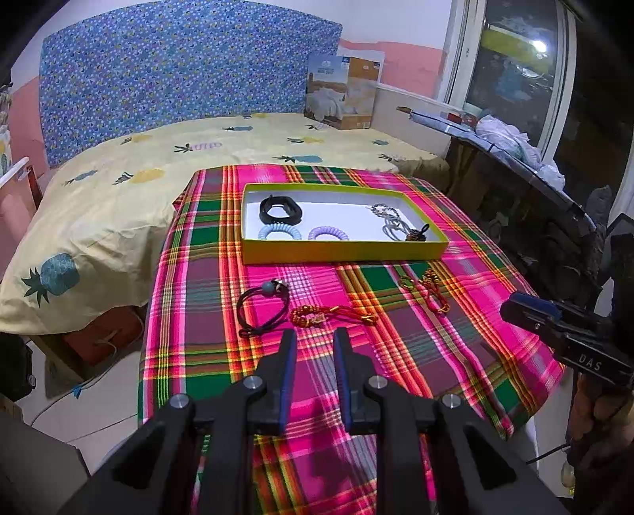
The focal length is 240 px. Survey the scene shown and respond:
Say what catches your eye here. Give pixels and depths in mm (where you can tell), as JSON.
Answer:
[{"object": "pale blue coil hair tie", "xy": [279, 233]}, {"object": "bead", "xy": [262, 304], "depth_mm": 229}, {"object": "shallow yellow-green tray", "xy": [344, 250], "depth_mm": 276}, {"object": "bed", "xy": [130, 178], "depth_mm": 545}, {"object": "black band", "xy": [281, 210]}, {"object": "red-and-gold knotted cord bracelet", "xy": [328, 312]}]

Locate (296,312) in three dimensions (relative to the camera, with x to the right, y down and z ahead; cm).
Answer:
(-1.6, 3.8, 22.4)

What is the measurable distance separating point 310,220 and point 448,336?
0.241 meters

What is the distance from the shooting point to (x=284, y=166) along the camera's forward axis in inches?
19.61

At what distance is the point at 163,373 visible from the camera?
0.156m

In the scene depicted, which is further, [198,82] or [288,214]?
[198,82]

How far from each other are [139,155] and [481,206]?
178.3 cm

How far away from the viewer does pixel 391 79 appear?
122.3cm

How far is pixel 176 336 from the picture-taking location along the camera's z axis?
0.601ft

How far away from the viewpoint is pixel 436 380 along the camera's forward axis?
18.9cm

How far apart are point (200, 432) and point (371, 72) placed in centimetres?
177.5

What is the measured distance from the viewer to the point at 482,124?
0.614 metres

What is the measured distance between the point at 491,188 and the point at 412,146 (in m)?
0.558

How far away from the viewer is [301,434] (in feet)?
0.478

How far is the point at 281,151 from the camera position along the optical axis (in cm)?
83.4

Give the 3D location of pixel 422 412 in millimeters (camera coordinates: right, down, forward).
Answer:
(36, 47, 65)

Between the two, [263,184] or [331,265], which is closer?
[331,265]

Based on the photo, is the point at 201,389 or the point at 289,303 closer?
the point at 201,389
